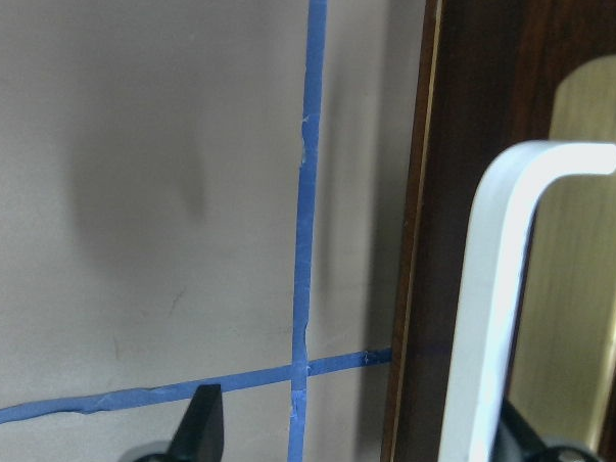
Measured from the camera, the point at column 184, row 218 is 9.4 inches away.
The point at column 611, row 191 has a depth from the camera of 5.5 inches.
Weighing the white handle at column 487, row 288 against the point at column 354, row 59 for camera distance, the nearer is the white handle at column 487, row 288.
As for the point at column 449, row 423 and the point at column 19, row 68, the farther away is the point at column 19, row 68.
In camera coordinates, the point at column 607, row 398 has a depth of 5.6 inches.
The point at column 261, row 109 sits 9.5 inches from the camera.
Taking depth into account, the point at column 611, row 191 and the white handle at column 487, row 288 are 1.9 inches apart.
